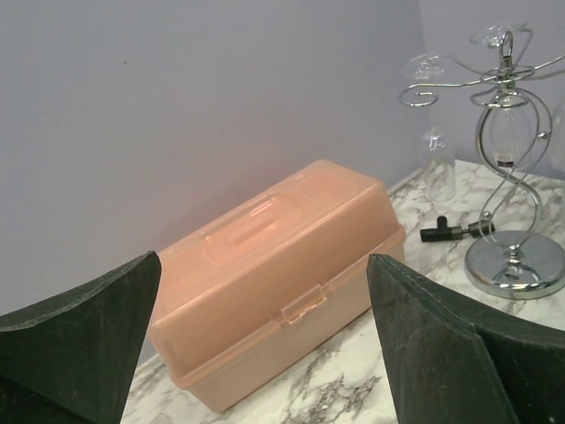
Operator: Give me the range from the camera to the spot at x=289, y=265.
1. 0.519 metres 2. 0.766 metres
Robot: 1. 0.519 metres
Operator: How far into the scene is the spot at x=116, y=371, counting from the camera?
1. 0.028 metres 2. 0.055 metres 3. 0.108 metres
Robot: 3. 0.108 metres
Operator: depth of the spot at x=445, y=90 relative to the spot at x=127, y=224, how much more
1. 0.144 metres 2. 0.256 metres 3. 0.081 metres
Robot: 2. 0.256 metres
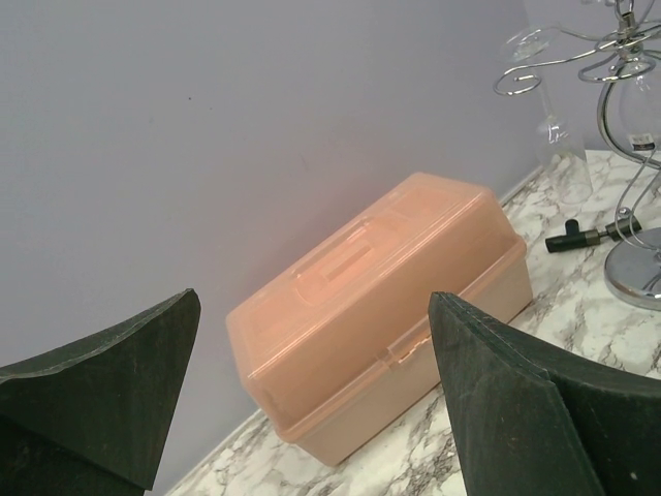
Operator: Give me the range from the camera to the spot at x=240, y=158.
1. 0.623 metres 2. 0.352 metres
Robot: 1. 0.623 metres
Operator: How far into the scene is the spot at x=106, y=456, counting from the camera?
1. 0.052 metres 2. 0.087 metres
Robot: 2. 0.087 metres
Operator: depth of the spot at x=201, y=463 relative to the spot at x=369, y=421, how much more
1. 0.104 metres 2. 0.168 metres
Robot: 2. 0.168 metres
